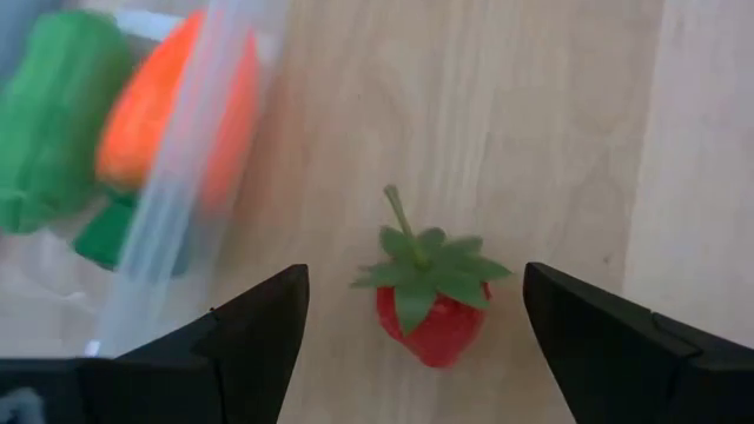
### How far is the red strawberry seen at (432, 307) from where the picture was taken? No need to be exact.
0.10 m

